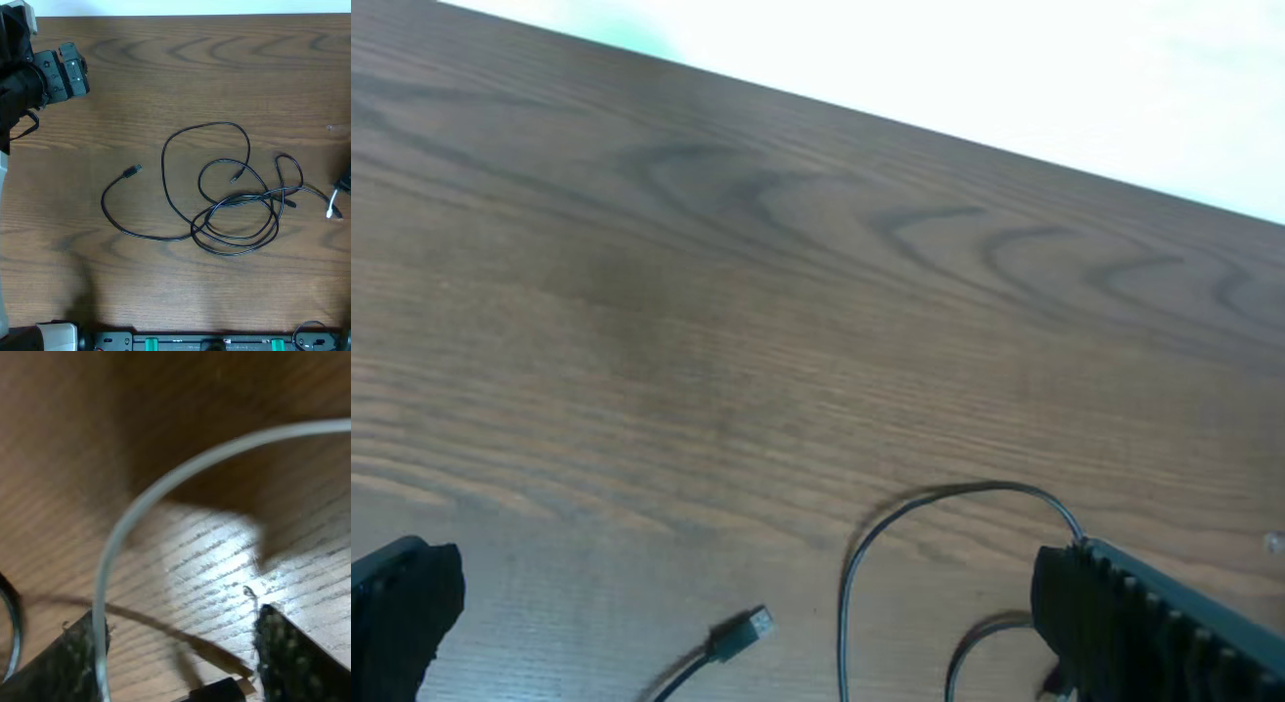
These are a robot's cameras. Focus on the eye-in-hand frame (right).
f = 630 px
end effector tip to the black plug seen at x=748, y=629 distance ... 32 centimetres
